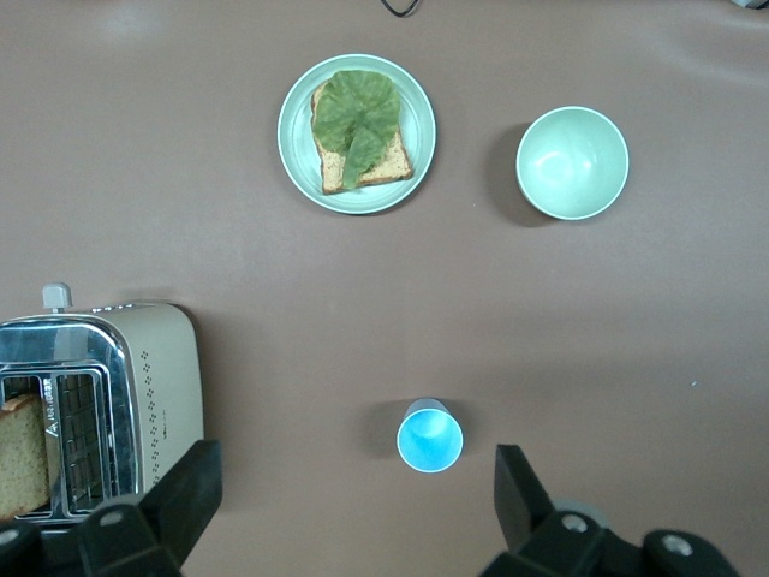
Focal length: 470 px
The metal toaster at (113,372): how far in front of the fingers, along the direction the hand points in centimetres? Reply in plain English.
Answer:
Something like 28.1 centimeters.
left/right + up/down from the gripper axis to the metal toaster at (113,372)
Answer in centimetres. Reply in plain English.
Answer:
The gripper should go 25.7 centimeters left and 3.9 centimeters down.
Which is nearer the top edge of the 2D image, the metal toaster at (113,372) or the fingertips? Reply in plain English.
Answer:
The metal toaster at (113,372) is nearer the top of the 2D image than the fingertips.
